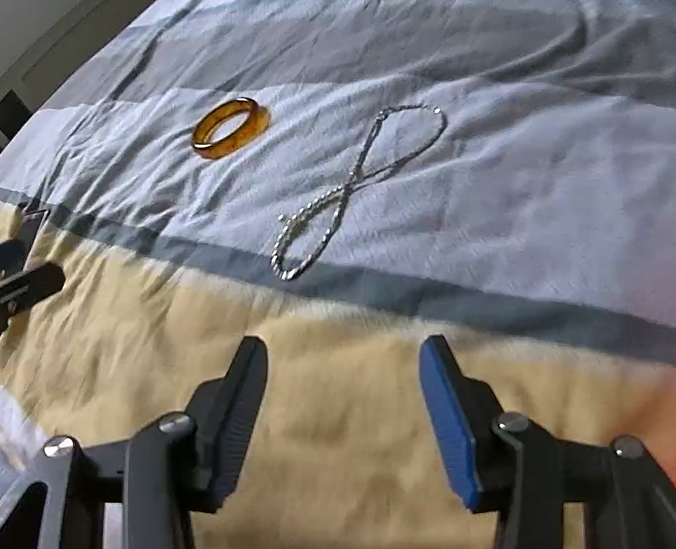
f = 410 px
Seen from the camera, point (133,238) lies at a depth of 0.323 m.
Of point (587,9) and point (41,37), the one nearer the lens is point (587,9).
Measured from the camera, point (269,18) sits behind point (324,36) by 0.074 m.
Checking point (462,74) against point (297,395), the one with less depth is point (297,395).
